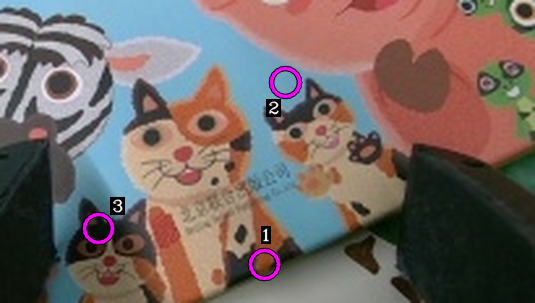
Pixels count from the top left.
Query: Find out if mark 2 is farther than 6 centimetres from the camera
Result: Yes
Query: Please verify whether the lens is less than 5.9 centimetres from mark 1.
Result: No
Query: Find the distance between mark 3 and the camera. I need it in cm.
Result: 11.0
